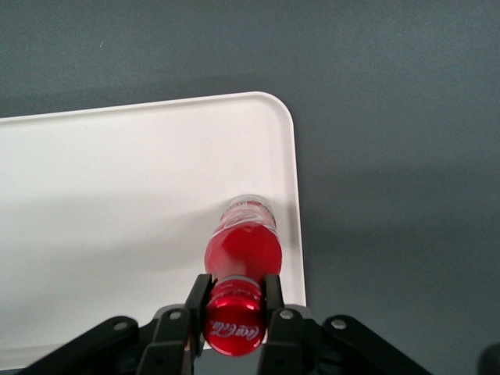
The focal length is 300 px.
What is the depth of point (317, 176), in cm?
30.7
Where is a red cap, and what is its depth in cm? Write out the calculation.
Location: (235, 326)
Opposite edges: (234, 278), (234, 355)
Size in the image = 355 - 278 = 77 px
Actual size ≈ 3.2 cm
Distance = focal length * actual size / size in the image = 300 * 3.2 / 77 = 12.5 cm
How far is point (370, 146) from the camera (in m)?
0.301
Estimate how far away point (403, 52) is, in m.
0.283
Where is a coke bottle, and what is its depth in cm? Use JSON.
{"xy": [244, 249], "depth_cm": 18.0}
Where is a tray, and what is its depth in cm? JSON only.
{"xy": [115, 194], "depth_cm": 30.2}
